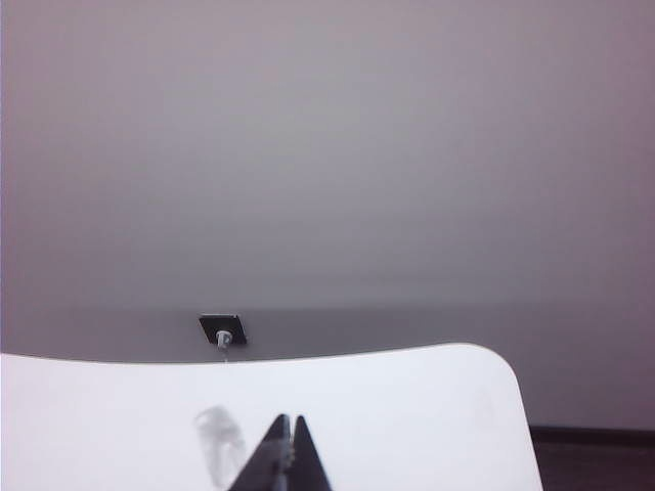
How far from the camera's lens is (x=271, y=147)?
0.74 metres

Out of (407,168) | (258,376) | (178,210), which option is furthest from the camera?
(178,210)

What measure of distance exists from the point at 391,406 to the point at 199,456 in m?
0.18

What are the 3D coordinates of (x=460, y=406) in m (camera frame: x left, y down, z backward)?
(-0.117, 0.150, -0.431)

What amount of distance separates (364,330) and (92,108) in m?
0.62

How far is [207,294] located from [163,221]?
0.589 ft

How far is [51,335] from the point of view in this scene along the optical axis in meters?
1.10

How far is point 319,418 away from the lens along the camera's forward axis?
17.43 inches

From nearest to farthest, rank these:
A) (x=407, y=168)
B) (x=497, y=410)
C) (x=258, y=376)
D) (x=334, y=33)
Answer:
(x=497, y=410), (x=258, y=376), (x=334, y=33), (x=407, y=168)

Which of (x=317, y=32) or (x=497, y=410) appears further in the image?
(x=317, y=32)

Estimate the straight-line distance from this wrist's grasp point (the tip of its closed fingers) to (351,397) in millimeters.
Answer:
379

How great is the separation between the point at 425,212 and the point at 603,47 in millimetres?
325

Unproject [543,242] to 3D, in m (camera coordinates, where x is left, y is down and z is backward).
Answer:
(-0.345, -0.002, -0.766)

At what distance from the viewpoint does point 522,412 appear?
416mm

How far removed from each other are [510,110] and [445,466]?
48.5 cm

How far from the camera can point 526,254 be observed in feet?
2.57

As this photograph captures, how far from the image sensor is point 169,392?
496 millimetres

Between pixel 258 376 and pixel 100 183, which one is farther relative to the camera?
pixel 100 183

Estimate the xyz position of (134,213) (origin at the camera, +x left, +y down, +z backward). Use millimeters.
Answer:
(361, -56, -848)

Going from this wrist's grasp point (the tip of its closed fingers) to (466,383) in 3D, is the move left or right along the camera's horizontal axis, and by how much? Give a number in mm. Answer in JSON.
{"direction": "right", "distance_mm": 137}

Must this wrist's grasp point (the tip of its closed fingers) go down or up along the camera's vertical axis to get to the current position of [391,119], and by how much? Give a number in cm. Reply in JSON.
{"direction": "up", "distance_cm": 22.1}

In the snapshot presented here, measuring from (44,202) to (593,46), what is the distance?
3.013 feet

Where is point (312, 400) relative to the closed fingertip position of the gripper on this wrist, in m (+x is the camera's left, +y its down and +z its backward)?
(0.012, 0.118, -0.365)

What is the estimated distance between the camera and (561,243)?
2.498 feet

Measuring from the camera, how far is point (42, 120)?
0.76m

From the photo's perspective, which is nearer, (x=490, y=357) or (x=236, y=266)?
(x=490, y=357)

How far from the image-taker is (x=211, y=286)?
3.051 feet
